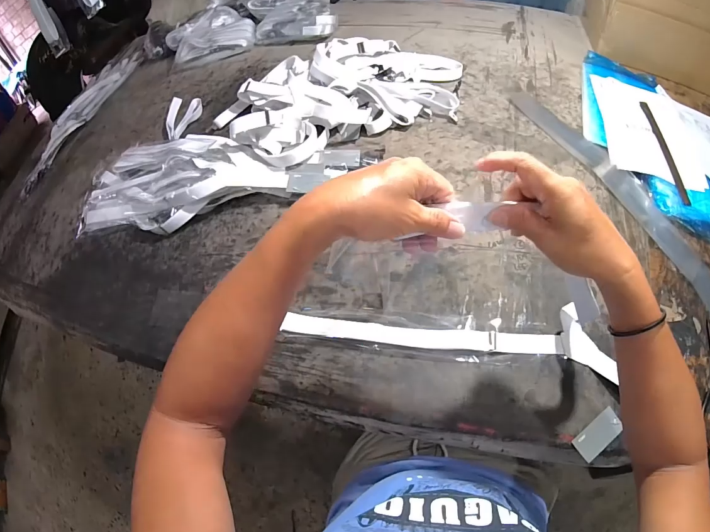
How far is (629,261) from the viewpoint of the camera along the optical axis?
249 mm

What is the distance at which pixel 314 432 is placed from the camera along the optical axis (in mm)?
1163

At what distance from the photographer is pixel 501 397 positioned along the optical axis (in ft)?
1.453

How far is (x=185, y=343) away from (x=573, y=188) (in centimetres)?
32.7

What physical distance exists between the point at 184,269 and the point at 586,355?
64.7cm

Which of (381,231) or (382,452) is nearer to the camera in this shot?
(381,231)

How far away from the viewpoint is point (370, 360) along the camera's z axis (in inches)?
19.76

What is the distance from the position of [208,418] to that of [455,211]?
27.0cm

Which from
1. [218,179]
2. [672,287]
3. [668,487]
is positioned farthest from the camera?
[218,179]

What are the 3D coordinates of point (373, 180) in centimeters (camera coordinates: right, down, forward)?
(1.3, -6.5, 28.8)

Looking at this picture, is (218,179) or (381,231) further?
(218,179)

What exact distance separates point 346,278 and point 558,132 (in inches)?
19.86

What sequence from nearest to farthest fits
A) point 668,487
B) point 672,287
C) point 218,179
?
1. point 668,487
2. point 672,287
3. point 218,179

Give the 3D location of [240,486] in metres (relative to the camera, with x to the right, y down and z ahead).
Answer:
(-0.419, 0.749, 1.140)

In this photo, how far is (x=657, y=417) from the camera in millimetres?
237

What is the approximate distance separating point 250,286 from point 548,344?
39.2 cm

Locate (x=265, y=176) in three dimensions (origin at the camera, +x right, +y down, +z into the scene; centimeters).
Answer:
(-15.5, -15.4, 64.2)

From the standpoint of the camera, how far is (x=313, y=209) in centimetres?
28.0

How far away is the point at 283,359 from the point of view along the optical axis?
524 mm

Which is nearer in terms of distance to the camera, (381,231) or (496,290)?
(381,231)

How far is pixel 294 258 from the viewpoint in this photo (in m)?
0.287

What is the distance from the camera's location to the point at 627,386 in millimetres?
275

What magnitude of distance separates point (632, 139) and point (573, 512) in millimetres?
1072
